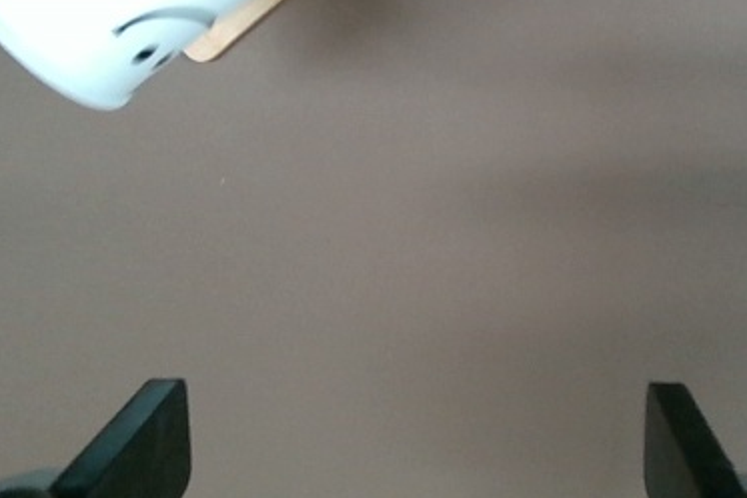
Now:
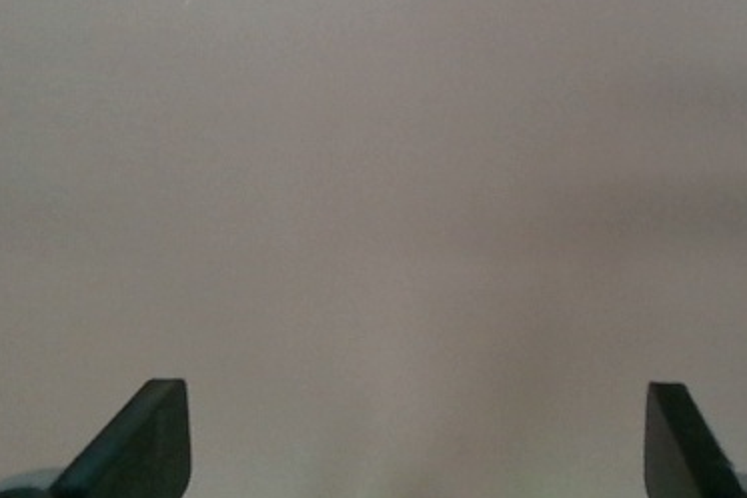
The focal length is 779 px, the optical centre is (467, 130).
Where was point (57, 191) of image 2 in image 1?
[76, 382]
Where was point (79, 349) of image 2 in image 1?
out of view
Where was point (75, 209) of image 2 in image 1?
[96, 401]
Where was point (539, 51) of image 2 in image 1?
[598, 222]
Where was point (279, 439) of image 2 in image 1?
out of view
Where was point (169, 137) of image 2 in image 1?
[201, 322]
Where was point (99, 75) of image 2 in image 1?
[124, 258]
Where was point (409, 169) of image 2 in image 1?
[462, 347]
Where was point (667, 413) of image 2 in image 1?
on the gripper
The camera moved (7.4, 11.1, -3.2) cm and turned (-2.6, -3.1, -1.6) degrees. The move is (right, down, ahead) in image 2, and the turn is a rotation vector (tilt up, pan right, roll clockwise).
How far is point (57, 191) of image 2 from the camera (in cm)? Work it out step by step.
In image 1: (76, 382)
Lens distortion: small
Without the rotation = (76, 382) rotated by (2.6, 3.1, 1.6) degrees = (126, 328)
Disparity in y = 328 - 191 = 137 px
Pixels from centre = 328 - 130 = 198 px
Depth = (focal length · move down - pixels from centre · move ahead) / disparity = (779 · 11.1 - 198 · (-3.2)) / 137 = (8646.9 - (-633.6)) / 137 = 9280.5 / 137 = 67.7 cm
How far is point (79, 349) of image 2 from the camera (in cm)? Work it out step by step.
In image 1: out of view, so can't triangulate
Depth by eye ≈ 69.6 cm
